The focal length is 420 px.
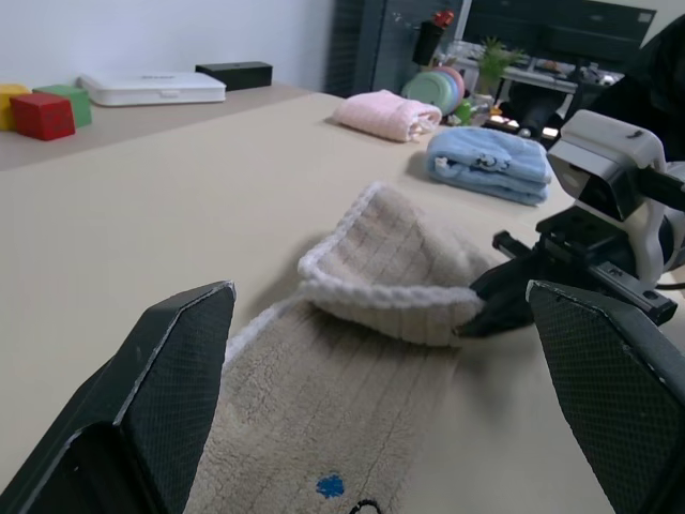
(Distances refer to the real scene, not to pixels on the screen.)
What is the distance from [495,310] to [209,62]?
31.26 inches

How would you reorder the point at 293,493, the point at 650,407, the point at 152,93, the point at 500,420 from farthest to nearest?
the point at 152,93, the point at 500,420, the point at 293,493, the point at 650,407

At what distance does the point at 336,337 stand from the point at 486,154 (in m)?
0.366

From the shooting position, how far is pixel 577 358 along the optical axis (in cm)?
8.1

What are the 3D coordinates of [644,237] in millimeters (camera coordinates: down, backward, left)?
(-13, -228, -167)

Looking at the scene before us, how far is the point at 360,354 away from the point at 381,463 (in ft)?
0.208

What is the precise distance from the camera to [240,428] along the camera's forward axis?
18.8 centimetres

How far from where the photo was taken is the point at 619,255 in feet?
0.762

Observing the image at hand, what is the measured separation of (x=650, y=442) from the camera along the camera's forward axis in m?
0.062

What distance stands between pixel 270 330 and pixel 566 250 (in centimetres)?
17.3

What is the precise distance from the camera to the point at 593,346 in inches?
2.98

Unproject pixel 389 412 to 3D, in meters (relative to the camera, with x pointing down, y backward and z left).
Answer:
(0.077, -0.211, -0.024)

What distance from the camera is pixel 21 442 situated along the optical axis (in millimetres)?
171

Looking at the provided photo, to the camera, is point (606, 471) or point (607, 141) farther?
point (607, 141)

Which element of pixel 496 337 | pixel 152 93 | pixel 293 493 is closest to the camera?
pixel 293 493

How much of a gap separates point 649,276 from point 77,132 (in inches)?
22.10

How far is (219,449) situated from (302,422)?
38 millimetres

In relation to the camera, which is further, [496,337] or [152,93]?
[152,93]

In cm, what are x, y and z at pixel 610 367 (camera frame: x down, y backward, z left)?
(1.8, -7.1, -4.6)

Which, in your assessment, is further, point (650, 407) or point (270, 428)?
point (270, 428)

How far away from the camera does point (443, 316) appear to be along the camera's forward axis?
23.5 centimetres

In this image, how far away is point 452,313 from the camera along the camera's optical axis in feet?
0.767

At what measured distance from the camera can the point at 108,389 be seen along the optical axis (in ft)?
0.196
